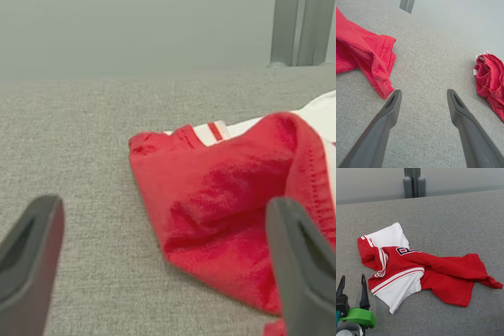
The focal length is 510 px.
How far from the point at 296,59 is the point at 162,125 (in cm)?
46.1

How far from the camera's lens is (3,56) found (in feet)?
2.325

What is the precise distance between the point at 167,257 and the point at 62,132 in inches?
5.63

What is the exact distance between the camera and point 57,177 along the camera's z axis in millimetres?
282

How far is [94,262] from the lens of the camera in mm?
226

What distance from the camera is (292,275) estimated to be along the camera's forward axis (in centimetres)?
9.0

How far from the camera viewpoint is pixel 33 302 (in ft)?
0.272

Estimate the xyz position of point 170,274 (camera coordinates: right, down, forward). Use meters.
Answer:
(0.001, 0.046, 0.219)

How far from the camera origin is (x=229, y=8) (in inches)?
27.08

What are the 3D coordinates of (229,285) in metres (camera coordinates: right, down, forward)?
(0.024, 0.047, 0.202)

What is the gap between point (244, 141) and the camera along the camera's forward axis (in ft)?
0.650

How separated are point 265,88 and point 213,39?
1.182 feet

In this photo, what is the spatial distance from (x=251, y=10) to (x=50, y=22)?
26.9cm

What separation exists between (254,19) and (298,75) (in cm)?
32.7

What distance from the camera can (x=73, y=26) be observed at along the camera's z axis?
690mm

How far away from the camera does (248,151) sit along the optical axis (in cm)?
19.5

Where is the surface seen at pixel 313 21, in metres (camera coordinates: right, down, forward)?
(0.194, -0.197, 0.696)
